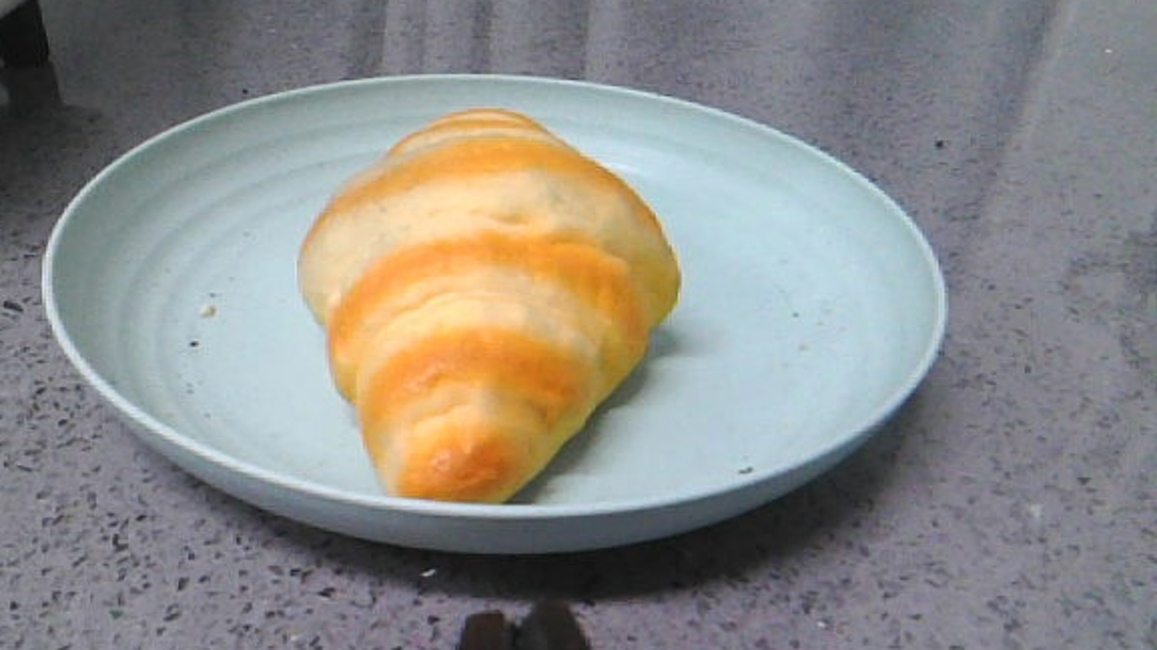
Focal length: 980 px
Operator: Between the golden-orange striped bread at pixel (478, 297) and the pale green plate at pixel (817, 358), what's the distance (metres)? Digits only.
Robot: 0.092
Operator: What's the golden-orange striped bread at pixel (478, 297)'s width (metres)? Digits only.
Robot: 0.077
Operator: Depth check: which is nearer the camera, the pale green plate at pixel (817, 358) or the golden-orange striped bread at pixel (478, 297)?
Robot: golden-orange striped bread
